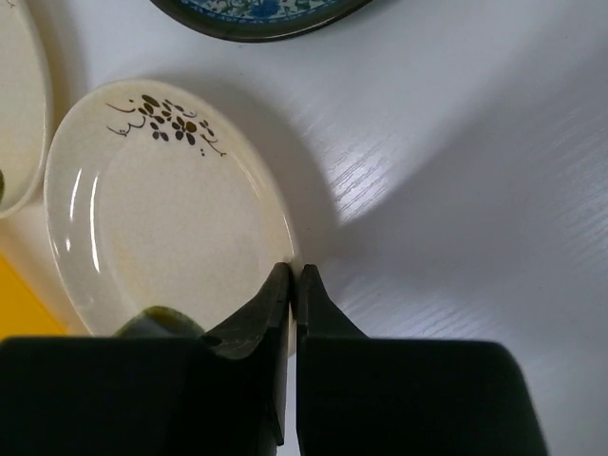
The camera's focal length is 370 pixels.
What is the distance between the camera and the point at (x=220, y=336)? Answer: 77 millimeters
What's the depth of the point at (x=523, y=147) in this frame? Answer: 122 millimeters
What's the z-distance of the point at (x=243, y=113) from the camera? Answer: 154 millimeters
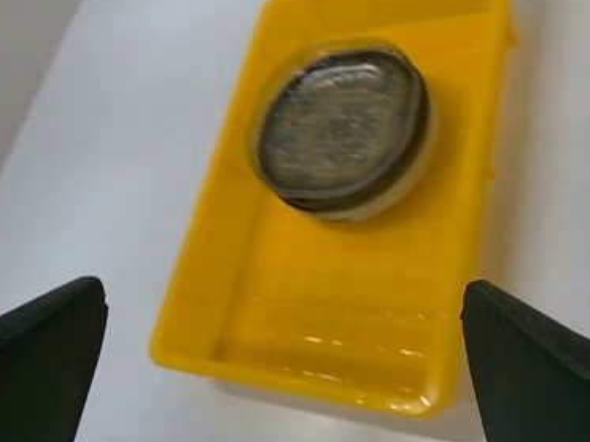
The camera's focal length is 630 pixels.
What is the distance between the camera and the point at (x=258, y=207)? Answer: 581 millimeters
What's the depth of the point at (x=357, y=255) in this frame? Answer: 506 millimeters
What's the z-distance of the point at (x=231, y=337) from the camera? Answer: 537 millimeters
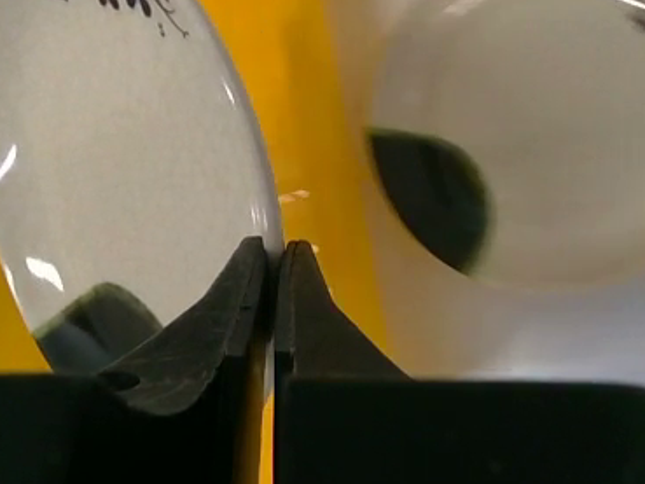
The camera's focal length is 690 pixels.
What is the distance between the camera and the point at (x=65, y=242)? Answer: 196 millimeters
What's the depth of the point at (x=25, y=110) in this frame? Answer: 188 millimeters
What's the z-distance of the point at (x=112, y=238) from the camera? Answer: 185 millimeters
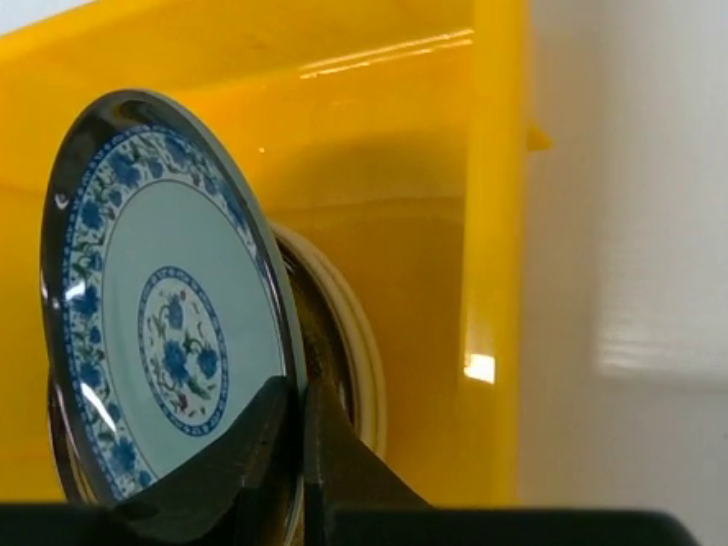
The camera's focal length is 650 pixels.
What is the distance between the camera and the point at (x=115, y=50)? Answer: 261 millimeters
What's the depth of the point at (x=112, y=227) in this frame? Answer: 193 millimeters
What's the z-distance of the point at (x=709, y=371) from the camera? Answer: 187 millimeters
